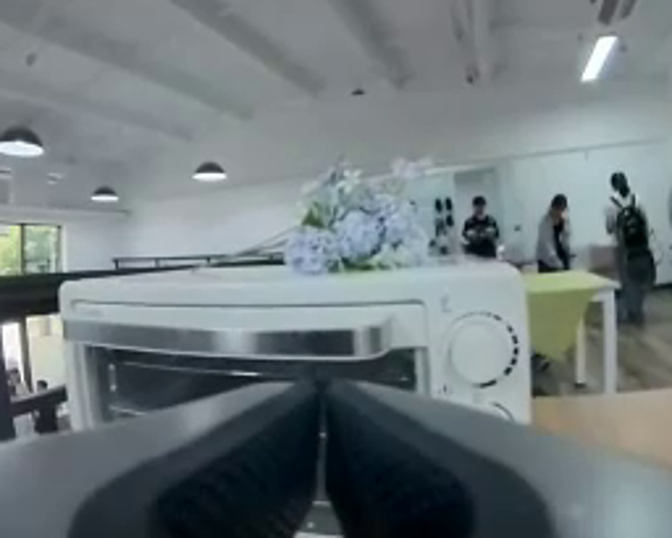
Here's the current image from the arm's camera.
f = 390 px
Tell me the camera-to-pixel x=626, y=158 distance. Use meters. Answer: Maybe 4.58 m.
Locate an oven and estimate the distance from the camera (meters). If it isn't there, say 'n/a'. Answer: x=290, y=337, 0.27 m
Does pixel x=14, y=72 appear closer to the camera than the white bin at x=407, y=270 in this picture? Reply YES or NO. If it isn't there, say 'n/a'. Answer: n/a
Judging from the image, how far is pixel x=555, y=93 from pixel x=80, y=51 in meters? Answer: 6.26 m or so.
